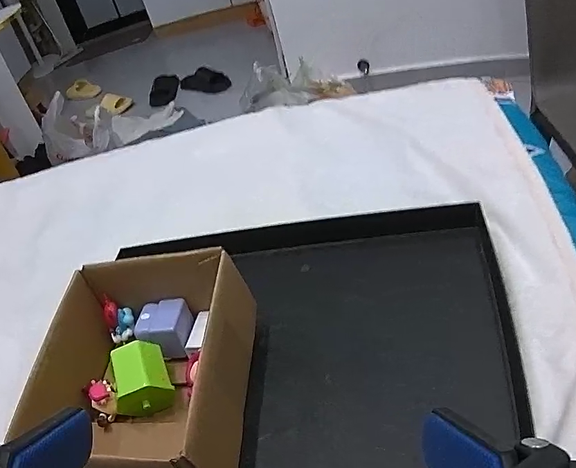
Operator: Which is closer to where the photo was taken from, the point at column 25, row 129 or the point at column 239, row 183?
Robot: The point at column 239, row 183.
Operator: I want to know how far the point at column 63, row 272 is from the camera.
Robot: 62.3 cm.
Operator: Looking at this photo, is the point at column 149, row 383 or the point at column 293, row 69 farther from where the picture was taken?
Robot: The point at column 293, row 69.
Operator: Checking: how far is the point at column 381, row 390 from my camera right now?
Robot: 39.8 cm.
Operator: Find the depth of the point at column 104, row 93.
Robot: 223.2 cm.
